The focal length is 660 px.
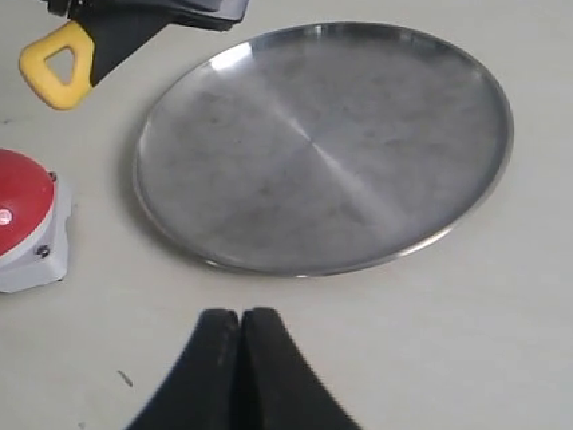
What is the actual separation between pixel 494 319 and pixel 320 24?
0.29 meters

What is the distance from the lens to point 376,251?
38.8cm

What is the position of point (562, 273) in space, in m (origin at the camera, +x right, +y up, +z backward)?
(0.146, -0.031, -0.369)

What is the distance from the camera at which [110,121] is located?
1.700 ft

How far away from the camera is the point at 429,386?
0.34 m

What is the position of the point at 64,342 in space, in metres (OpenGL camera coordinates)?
(-0.130, -0.074, -0.384)

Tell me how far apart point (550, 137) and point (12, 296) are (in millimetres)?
357

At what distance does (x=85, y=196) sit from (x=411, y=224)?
22.8 cm

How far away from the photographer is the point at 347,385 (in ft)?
1.12

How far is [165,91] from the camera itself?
1.729 feet

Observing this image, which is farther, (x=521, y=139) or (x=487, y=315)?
(x=521, y=139)

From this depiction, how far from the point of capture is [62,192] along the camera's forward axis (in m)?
0.42

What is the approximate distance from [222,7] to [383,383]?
0.652 ft

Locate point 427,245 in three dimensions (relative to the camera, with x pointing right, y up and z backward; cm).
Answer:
(8.0, -1.7, -38.5)

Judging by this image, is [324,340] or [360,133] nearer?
[324,340]

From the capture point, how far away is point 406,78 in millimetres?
486

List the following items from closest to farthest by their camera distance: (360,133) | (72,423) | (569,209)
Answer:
(72,423) → (569,209) → (360,133)

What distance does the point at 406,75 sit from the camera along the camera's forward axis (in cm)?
48.8

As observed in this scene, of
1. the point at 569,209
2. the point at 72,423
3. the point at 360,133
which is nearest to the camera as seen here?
the point at 72,423

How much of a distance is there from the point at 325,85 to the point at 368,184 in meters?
0.11

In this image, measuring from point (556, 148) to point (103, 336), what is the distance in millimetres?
300

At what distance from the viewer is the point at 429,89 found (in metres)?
0.47
